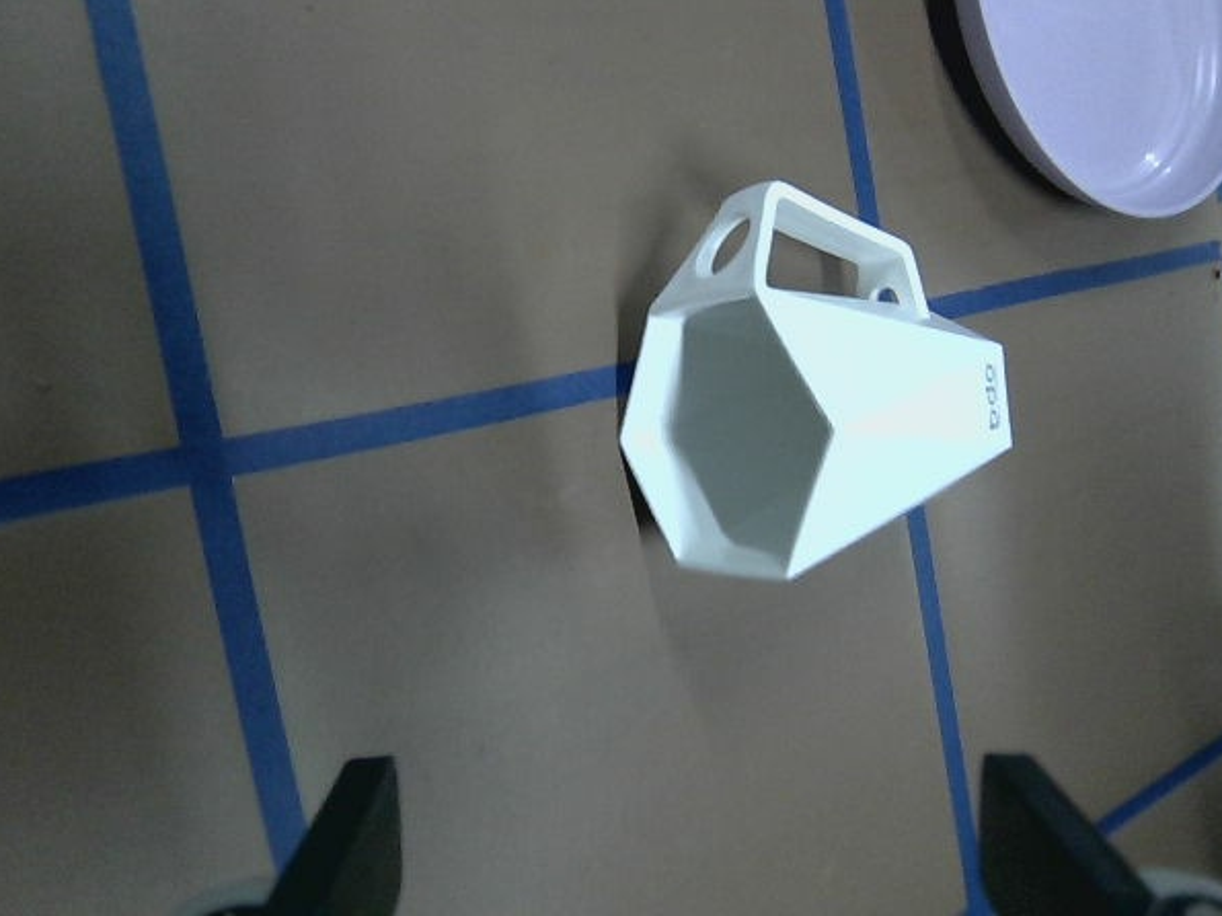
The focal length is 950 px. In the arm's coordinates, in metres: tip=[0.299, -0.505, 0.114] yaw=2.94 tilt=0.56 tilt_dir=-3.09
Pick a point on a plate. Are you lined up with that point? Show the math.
Plate: at (1114, 42)
Spot straight below the gripper: (448, 650)
Error right in the image ≈ 0.313 m
Error up in the image ≈ 0.234 m
Image right, in the arm's axes = (cos(yaw), sin(yaw)) = (cos(2.94), sin(2.94)) = (-0.980, 0.200)
Image up, in the arm's axes = (-sin(yaw), cos(yaw)) = (-0.200, -0.980)
Move = error right × image right + error up × image up = 0.313 × (-0.980, 0.200) + 0.234 × (-0.200, -0.980) = (-0.354, -0.167) m
Goal = tip + move = (0.299, -0.505) + (-0.354, -0.167) = (-0.055, -0.672) m
Length of the move = √((-0.354)² + (-0.167)²) = 0.391 m
Lined up (within 0.02 m)? 0.391 ≥ 0.02, so no
